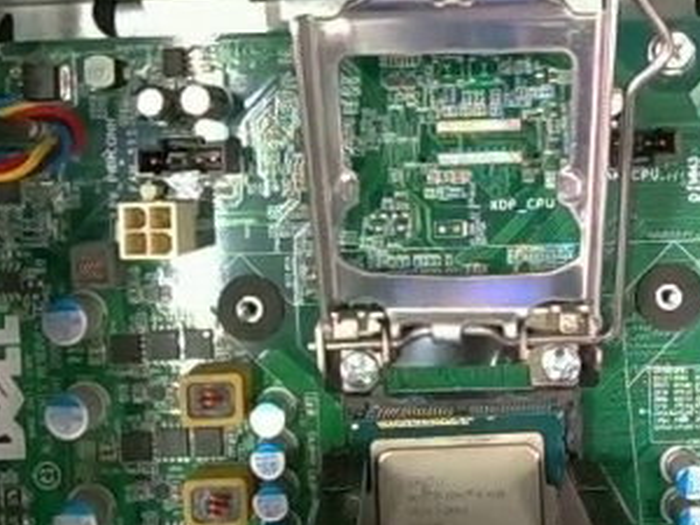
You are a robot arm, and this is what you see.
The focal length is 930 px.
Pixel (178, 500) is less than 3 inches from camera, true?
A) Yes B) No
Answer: B)
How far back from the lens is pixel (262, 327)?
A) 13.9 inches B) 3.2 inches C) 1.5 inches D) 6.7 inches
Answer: D)
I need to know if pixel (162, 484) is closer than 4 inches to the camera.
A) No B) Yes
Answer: A)
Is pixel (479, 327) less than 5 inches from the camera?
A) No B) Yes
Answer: A)
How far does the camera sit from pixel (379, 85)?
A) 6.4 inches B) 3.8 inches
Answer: A)
